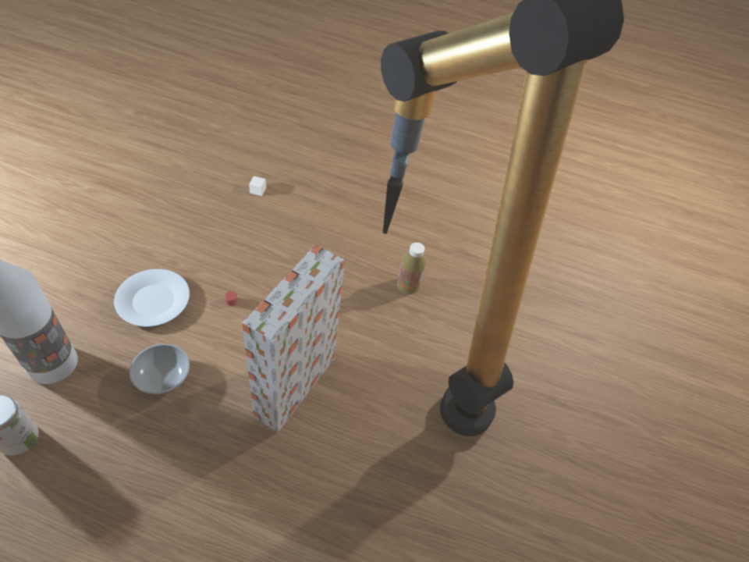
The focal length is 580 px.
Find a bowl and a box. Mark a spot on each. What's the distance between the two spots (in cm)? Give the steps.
Bowl: at (159, 369), depth ~ 111.3 cm
Box: at (293, 336), depth ~ 89.3 cm
Offset across the image ~ 29.9 cm
Depth offset = 111.3 - 89.3 = 22.0 cm
Distance = sqrt(offset across the image**2 + depth offset**2) = sqrt(29.9**2 + 22.0**2) = 37.1 cm
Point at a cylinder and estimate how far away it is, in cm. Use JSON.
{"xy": [231, 298], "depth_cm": 121.2}
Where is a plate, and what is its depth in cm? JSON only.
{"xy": [151, 297], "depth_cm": 121.3}
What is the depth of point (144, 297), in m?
1.21
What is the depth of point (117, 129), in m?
1.54
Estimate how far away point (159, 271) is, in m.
1.24
